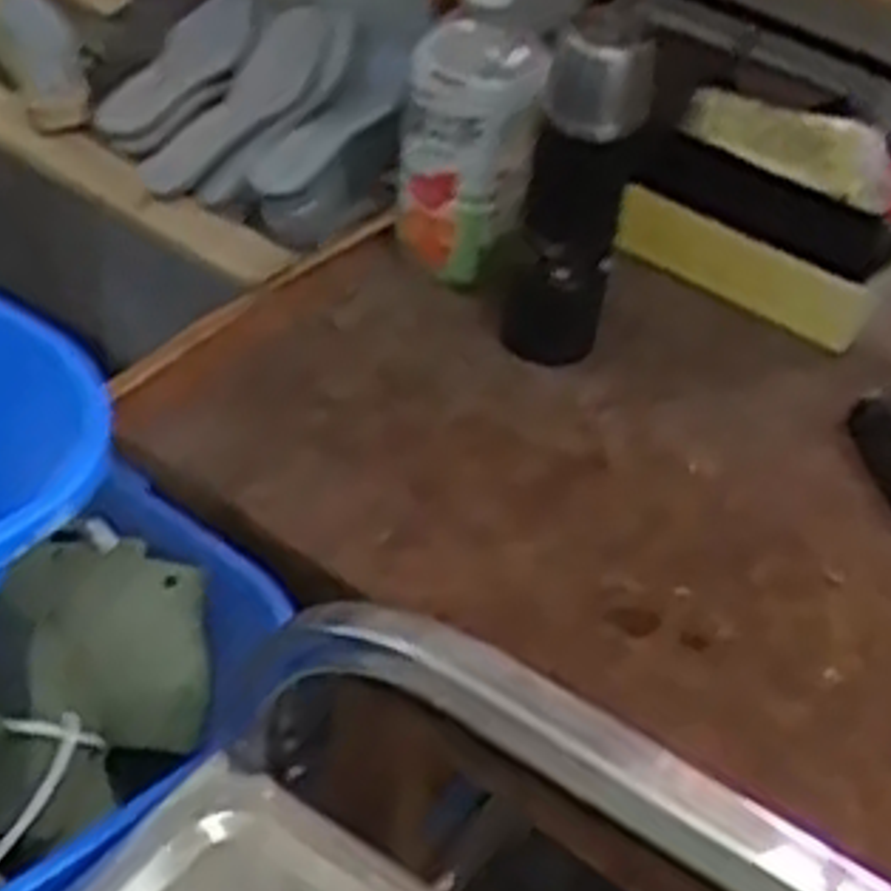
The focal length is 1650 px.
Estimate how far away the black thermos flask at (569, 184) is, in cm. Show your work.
Endpoints: (616, 10), (547, 365)
Physical size ≈ 25.1 cm
Apparent size = sqrt((616 - 547)^2 + (365 - 10)^2) = 362 px
Depth = focal length * physical size / apparent size = 1650 * 25.1 / 362 = 114.4 cm
